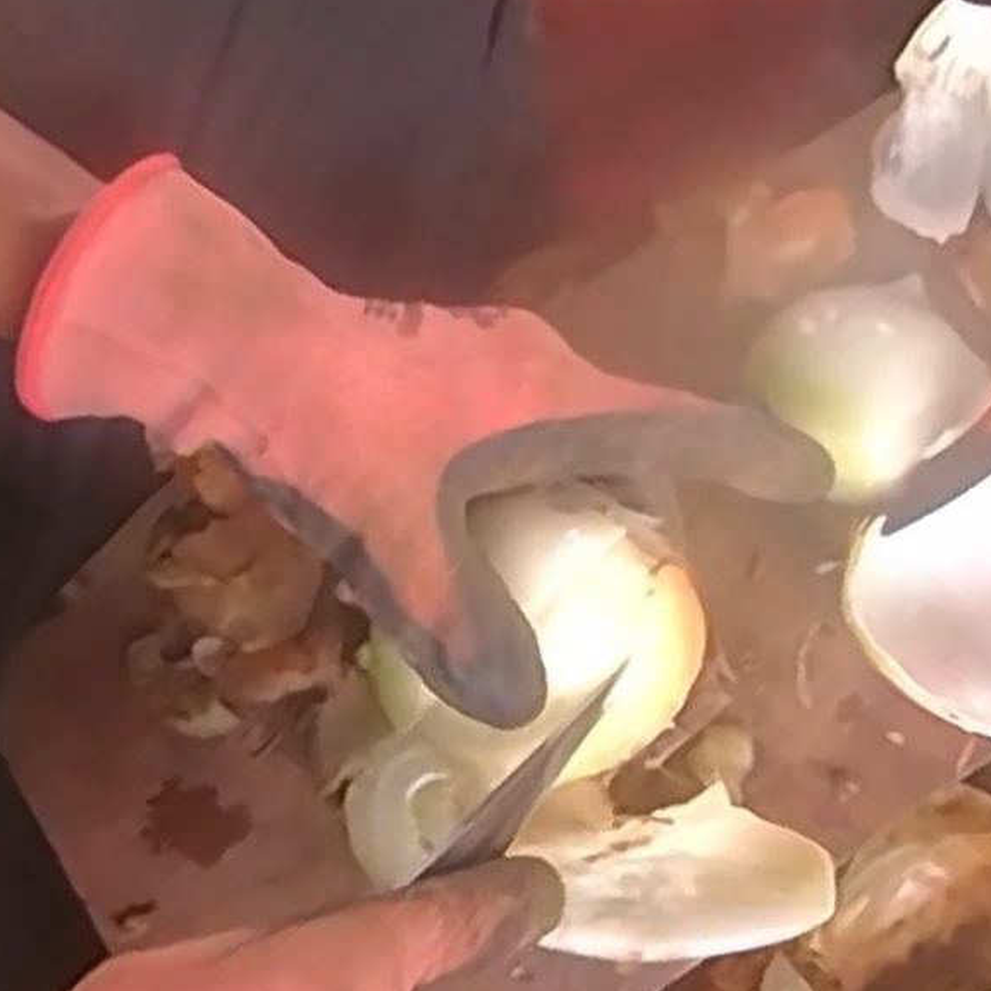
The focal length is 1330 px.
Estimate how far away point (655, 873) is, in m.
0.356
